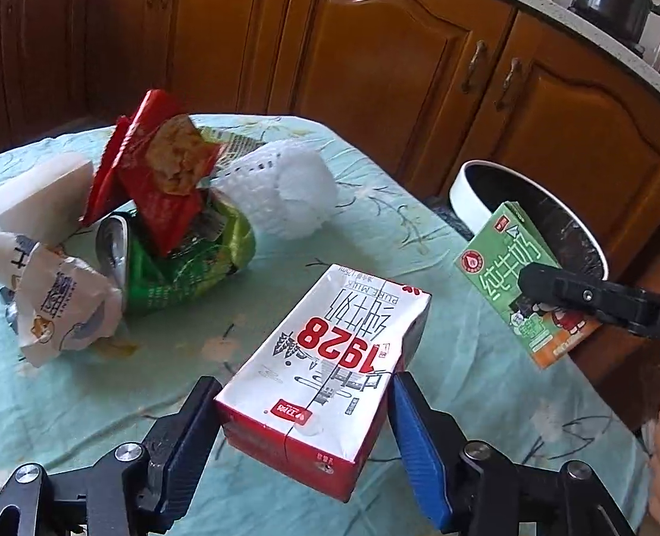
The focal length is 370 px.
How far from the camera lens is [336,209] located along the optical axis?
293mm

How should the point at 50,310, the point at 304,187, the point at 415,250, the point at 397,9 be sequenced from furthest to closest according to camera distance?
the point at 397,9
the point at 415,250
the point at 304,187
the point at 50,310

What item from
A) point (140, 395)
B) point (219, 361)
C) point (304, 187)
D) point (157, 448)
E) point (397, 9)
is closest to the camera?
point (157, 448)

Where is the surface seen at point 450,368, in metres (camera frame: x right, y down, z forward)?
(0.072, 0.058, 0.203)

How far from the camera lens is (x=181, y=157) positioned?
176 mm

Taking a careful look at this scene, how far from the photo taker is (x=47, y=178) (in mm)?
164

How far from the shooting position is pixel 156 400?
146mm

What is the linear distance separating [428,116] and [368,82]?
0.456ft

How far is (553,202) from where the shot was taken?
1.317ft

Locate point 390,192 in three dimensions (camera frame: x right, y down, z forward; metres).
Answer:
(0.054, -0.068, 0.322)

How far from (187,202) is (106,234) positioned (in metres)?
0.045

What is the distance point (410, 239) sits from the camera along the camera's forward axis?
0.286 metres

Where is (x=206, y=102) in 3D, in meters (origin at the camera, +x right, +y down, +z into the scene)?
(-0.328, -0.458, 0.895)

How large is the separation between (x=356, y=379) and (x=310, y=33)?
77.8 centimetres

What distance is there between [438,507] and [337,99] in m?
0.786

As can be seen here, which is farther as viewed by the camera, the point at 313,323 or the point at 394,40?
the point at 394,40

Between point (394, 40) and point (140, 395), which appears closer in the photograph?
point (140, 395)

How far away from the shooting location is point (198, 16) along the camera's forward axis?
746mm

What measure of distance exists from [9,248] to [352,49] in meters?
0.717

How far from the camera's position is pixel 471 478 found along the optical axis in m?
0.067

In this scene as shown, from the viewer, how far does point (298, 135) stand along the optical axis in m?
0.363

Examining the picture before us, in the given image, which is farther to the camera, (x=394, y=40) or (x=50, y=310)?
(x=394, y=40)
